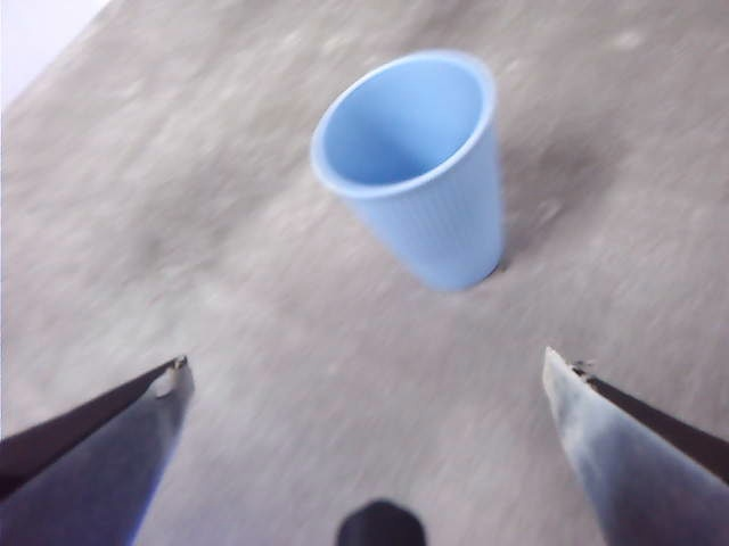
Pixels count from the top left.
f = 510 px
Teleop here, how wide is the cup so I can set the jaws?
Options: 0.081 m | 0.171 m | 0.360 m | 0.759 m
0.081 m
